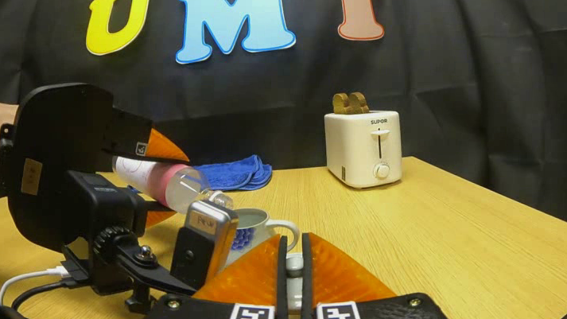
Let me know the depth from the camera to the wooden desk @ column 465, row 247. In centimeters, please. around 21.5 cm
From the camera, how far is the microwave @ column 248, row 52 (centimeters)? not visible
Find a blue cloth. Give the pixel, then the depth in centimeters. column 234, row 174, 59.5 cm
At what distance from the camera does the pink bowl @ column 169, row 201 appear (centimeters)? not in the image
